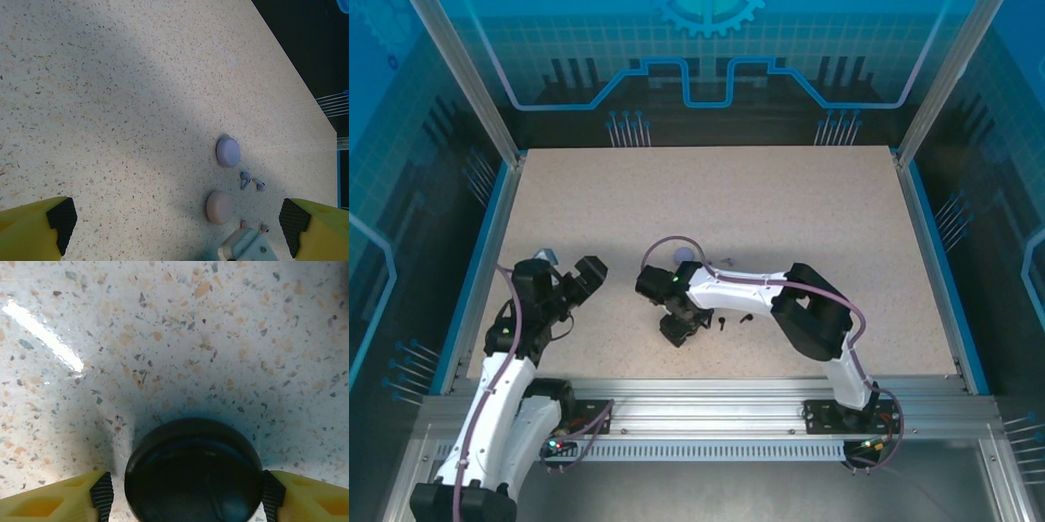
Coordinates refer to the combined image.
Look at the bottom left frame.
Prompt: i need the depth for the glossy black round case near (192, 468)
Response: approximately 7.7 centimeters

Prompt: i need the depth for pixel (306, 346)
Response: approximately 8.2 centimeters

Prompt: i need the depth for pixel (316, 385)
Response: approximately 8.7 centimeters

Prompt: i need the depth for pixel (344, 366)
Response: approximately 8.4 centimeters

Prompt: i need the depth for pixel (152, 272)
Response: approximately 7.3 centimeters

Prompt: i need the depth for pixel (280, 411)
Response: approximately 9.1 centimeters

